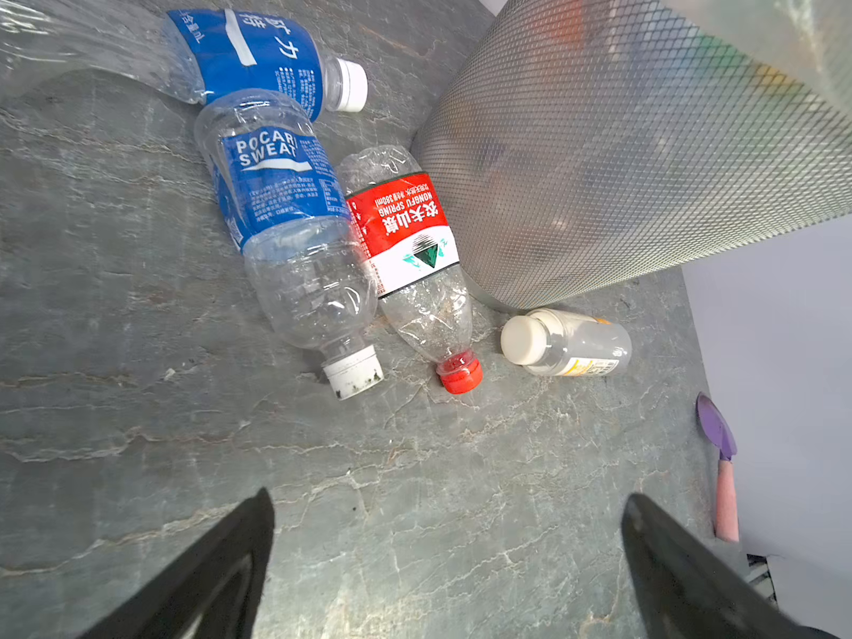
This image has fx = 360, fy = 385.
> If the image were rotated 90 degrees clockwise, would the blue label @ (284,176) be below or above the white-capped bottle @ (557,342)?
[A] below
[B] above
B
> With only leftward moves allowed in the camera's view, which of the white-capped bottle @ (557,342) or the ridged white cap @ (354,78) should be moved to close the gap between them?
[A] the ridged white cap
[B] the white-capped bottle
B
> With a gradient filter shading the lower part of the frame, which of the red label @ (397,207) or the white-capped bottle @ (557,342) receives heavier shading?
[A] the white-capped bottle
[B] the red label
A
